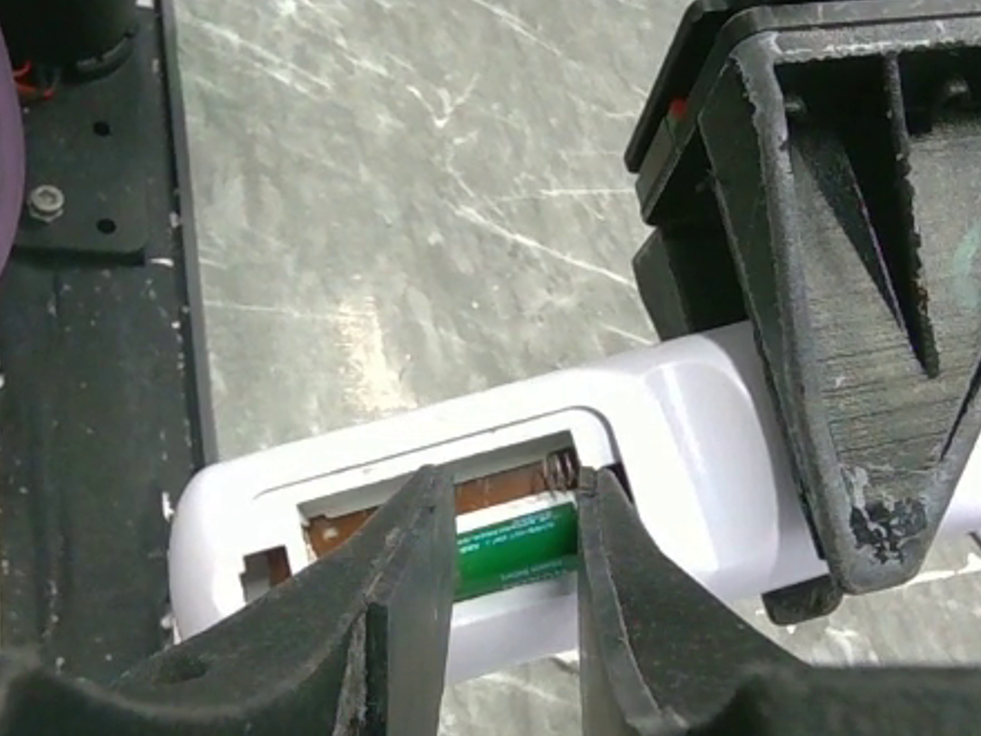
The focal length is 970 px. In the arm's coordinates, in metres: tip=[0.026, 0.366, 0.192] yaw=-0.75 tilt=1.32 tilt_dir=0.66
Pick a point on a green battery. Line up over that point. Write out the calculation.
Green battery: pixel (516, 540)
Where the gripper would land: (485, 495)
Offset right in the picture ≈ 0.003 m
Offset up in the picture ≈ -0.008 m
Picture right, in the arm's axes = (cos(yaw), sin(yaw)) = (cos(-0.75), sin(-0.75)) = (0.732, -0.682)
Picture up, in the arm's axes = (-sin(yaw), cos(yaw)) = (0.682, 0.732)
Move = offset right × picture right + offset up × picture up = 0.003 × (0.732, -0.682) + (-0.008) × (0.682, 0.732) = (-0.003, -0.008) m
Target = tip + move = (0.026, 0.366) + (-0.003, -0.008) = (0.023, 0.358) m
Length of the move = √((-0.003)² + (-0.008)²) = 0.009 m
Lined up already (within 0.02 m)? 0.009 < 0.02, so yes
